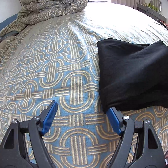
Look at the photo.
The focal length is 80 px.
Q: Where along the depth axis is the spot at <39, 103>, counting from the camera? Round it. Write numbers in words.
A: fifteen centimetres
Q: How far away from the viewer does the spot at <75, 141> sit? Round it. Write numbers in words.
A: eleven centimetres
Q: How much distance separates the camera from the spot at <93, 64>? Round it. Write numbers in words.
A: eighteen centimetres
Q: At what distance from the camera does the spot at <116, 20> appear? Round it. Write numbers in words.
A: thirty-two centimetres
Q: From this vantage point, how far off is the spot at <119, 25>? Round it. Write numbers in words.
A: twenty-eight centimetres
Q: In this image, is the spot at <62, 44> over 50 centimetres away from the camera?
A: no
